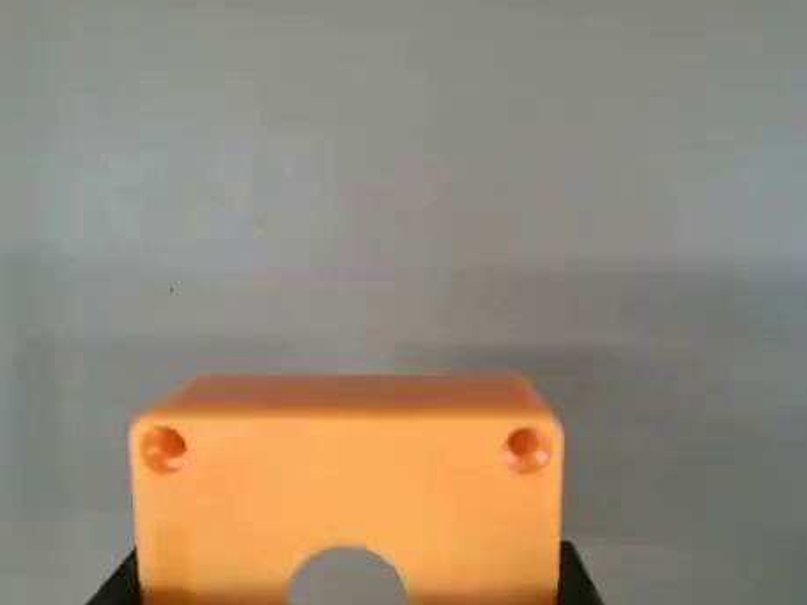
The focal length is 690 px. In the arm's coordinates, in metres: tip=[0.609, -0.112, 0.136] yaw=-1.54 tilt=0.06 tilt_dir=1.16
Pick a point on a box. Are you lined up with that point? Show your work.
Box: pixel (349, 508)
Spot straight below the gripper: (361, 556)
Error right in the picture ~ 0.002 m
Error up in the picture ~ 0.024 m
Picture right, in the arm's axes = (cos(yaw), sin(yaw)) = (cos(-1.54), sin(-1.54)) = (0.031, -1.000)
Picture up, in the arm's axes = (-sin(yaw), cos(yaw)) = (1.000, 0.031)
Move = error right * picture right + error up * picture up = 0.002 * (0.031, -1.000) + 0.024 * (1.000, 0.031) = (0.024, -0.001) m
Target = tip + move = (0.609, -0.112) + (0.024, -0.001) = (0.633, -0.113) m
Length of the move = sqrt(0.024**2 + (-0.001)**2) = 0.024 m
Lined up (within 0.02 m)? 0.024 >= 0.02, so no
